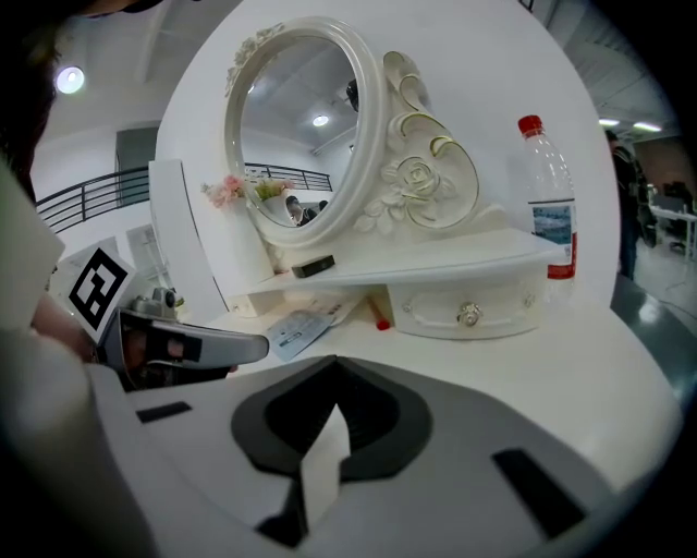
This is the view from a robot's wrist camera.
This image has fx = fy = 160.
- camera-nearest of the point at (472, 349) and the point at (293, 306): the point at (472, 349)
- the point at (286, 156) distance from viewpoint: 3801 mm
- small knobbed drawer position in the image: (468, 314)
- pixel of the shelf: (457, 256)
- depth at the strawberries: no strawberries in view
